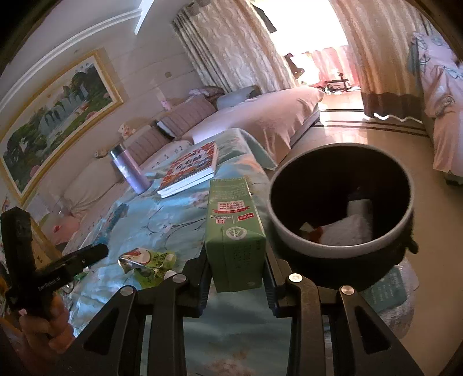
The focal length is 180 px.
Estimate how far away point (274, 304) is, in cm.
7.0
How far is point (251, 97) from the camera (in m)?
1.731
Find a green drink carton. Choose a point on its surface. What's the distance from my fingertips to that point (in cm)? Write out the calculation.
Where the fingertips would meet: pixel (236, 247), depth ≈ 12.9 cm
Green drink carton: pixel (235, 237), depth ≈ 8.8 cm
Ahead = object depth − fingertip depth = 8.8 − 12.9 = -4.1 cm
Right of the fingertips ≈ -0.1 cm
Down from the fingertips ≈ -1.7 cm
Total distance = √(ahead² + right² + down²) = √((-4.1)² + (-0.1)² + (-1.7)²) = 4.4 cm
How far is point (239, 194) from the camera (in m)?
0.126
